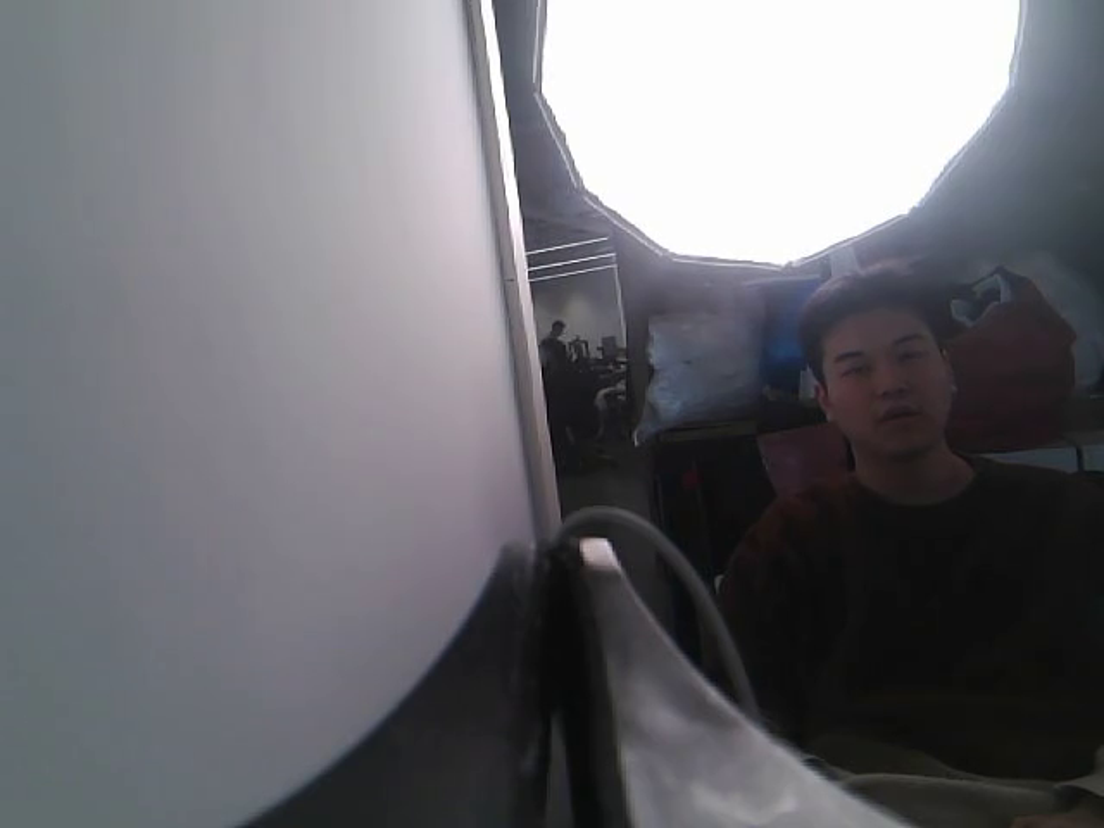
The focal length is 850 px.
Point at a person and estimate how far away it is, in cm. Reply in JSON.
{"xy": [896, 516], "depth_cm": 123.8}
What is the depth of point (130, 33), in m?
0.70
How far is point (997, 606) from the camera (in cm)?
113.8
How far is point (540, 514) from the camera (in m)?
1.41
